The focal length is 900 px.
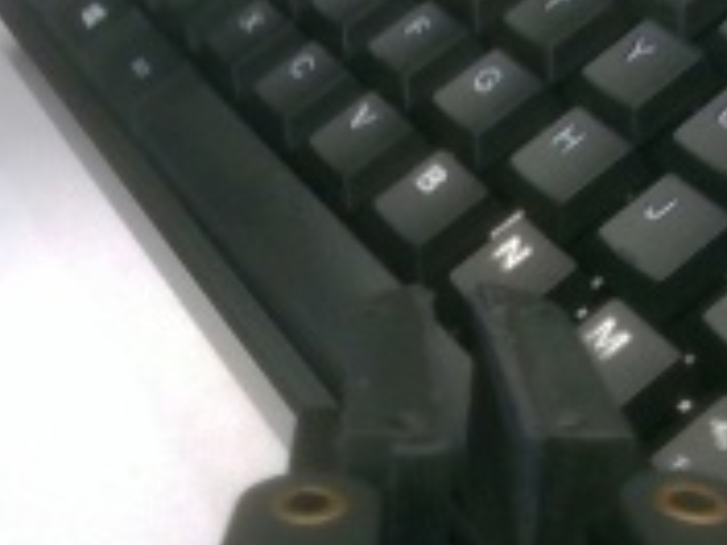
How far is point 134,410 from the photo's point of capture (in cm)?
15.4

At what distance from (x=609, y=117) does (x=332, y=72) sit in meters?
0.048

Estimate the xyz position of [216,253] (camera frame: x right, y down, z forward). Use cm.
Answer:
(-2.4, -0.3, 14.8)

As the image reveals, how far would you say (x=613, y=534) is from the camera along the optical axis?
2.61 inches

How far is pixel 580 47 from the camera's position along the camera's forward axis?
14.5cm

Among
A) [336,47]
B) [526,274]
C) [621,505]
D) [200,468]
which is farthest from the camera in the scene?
[336,47]

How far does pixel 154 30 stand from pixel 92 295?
5.4 cm

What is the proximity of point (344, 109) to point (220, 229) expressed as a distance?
0.096 ft

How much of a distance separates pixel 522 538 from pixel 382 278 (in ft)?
0.212

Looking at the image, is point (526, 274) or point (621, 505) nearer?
point (621, 505)

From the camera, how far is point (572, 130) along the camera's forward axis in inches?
5.29

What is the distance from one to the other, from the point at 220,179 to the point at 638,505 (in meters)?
0.103

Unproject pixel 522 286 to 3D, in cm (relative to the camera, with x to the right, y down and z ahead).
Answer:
(2.2, 0.2, 12.3)

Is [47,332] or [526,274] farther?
[47,332]

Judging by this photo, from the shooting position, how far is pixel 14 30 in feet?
0.657

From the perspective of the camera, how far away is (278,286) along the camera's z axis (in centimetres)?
13.8

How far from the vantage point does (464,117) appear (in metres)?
0.142

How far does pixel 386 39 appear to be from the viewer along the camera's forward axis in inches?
6.16

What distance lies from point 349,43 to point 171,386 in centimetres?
6.8

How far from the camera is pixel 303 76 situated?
0.520ft

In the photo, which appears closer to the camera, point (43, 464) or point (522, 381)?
point (522, 381)

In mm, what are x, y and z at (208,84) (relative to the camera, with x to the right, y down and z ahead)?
(-30, -36, 176)

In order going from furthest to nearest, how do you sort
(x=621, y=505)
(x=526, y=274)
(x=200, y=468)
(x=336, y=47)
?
(x=336, y=47) > (x=200, y=468) > (x=526, y=274) > (x=621, y=505)
